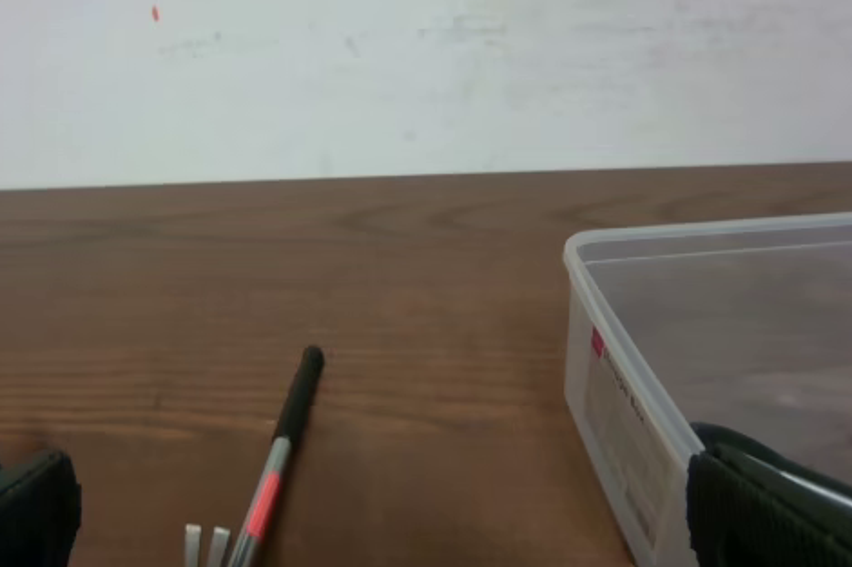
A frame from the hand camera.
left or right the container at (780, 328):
Right
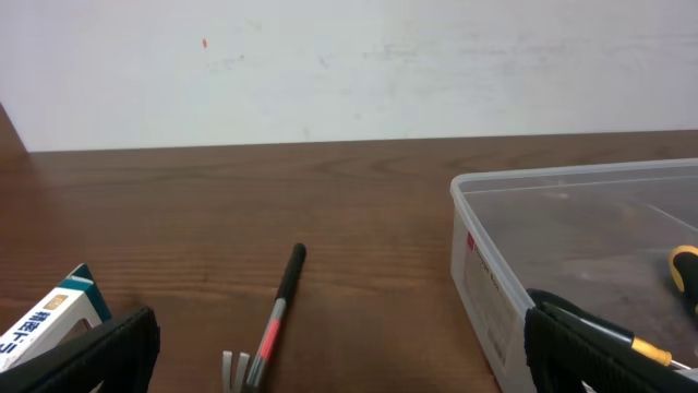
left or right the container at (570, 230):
Right
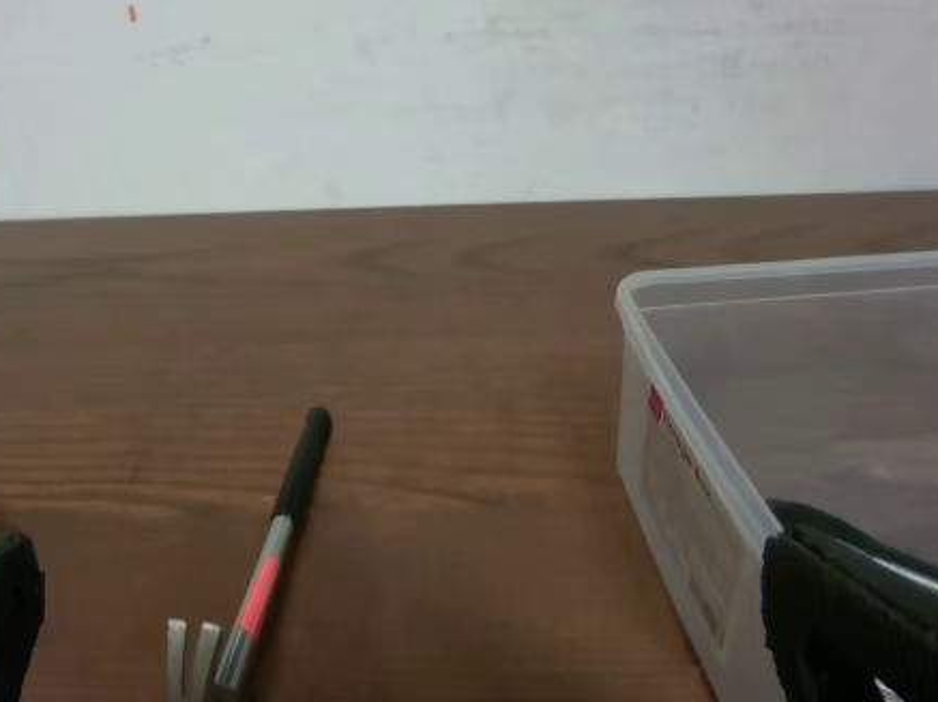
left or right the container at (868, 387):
Right
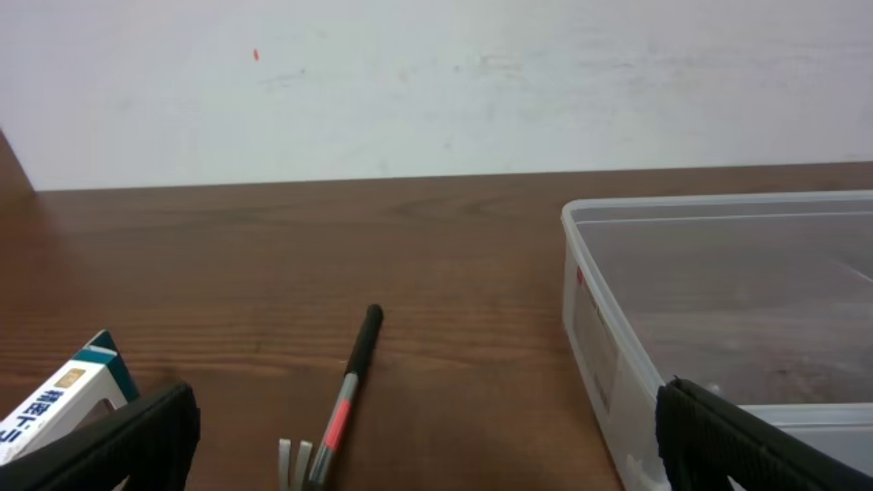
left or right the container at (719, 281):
Right
